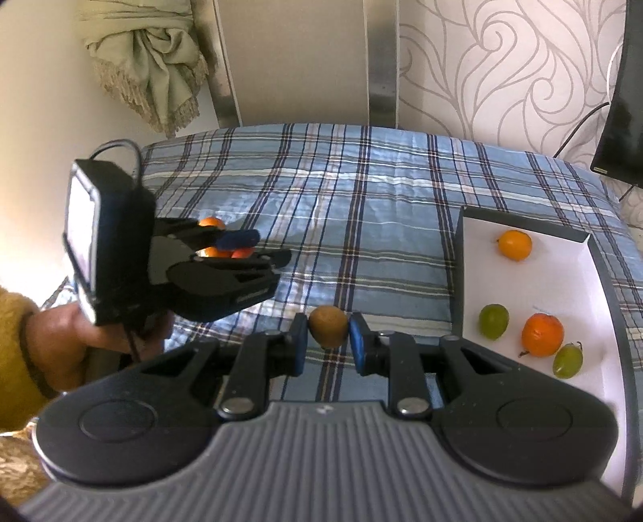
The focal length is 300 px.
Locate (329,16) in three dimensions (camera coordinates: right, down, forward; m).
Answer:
(0.007, -0.406, 0.410)

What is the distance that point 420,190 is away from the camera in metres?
0.375

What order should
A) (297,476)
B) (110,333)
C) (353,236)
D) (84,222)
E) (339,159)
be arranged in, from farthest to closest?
1. (339,159)
2. (353,236)
3. (110,333)
4. (84,222)
5. (297,476)

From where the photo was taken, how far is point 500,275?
0.867ft

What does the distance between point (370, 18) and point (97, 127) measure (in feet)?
1.845

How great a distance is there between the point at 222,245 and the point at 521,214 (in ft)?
1.184

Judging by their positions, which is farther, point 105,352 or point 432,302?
point 432,302

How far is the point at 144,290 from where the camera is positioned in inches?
5.66

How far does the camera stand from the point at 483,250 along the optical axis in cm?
28.4

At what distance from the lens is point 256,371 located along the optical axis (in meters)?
0.070

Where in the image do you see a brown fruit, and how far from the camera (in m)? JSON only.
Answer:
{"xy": [328, 331], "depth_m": 0.128}

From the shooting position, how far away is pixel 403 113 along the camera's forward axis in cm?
56.9

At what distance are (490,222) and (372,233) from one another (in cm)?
13.2

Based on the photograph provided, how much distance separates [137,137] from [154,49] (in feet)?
0.664

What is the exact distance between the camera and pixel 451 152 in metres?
0.425

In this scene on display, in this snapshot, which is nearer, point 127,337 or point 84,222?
point 84,222

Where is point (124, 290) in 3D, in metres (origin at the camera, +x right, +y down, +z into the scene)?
(-0.108, 0.024, 0.132)

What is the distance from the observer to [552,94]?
426 millimetres
